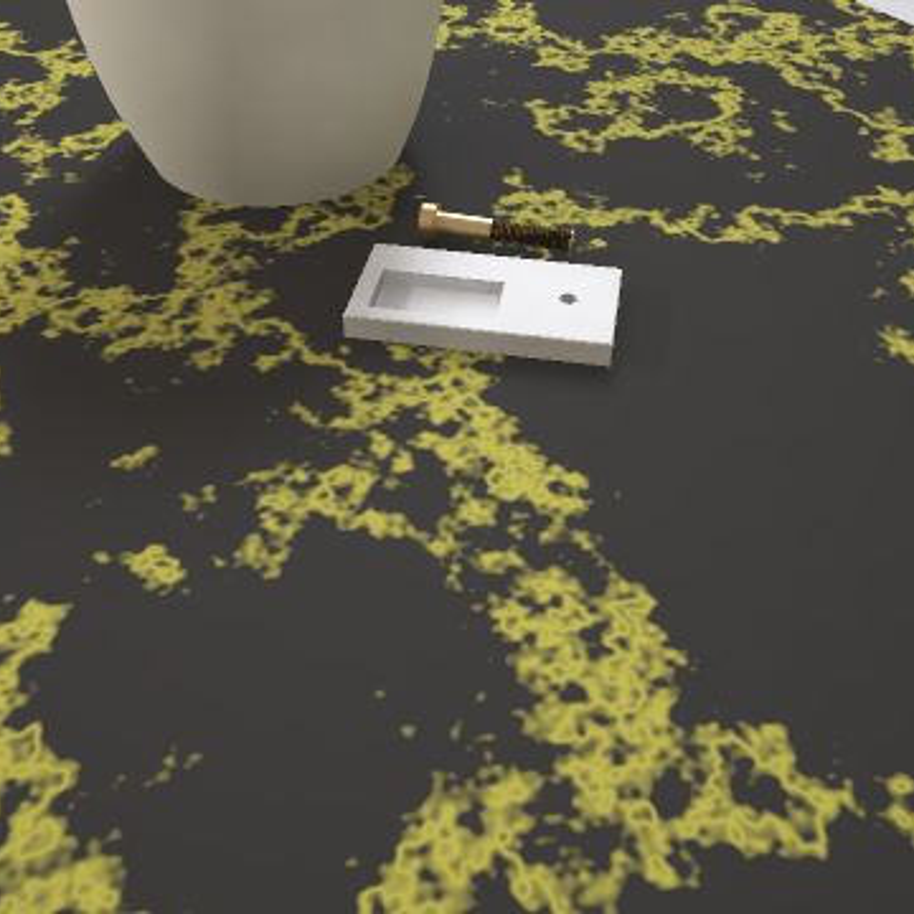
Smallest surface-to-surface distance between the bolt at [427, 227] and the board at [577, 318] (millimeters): 12 millimeters
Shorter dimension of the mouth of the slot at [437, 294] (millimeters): 21 millimeters
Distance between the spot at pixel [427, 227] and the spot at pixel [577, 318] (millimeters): 71 millimeters
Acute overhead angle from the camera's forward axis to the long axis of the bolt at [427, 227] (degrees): 76 deg
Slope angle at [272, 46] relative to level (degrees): 83 deg
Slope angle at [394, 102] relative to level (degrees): 75 deg
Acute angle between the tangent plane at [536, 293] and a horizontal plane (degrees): 0 deg
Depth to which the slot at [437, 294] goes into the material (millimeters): 5 millimeters
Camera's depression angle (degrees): 42 deg
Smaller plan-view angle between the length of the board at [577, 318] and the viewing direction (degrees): 80 deg
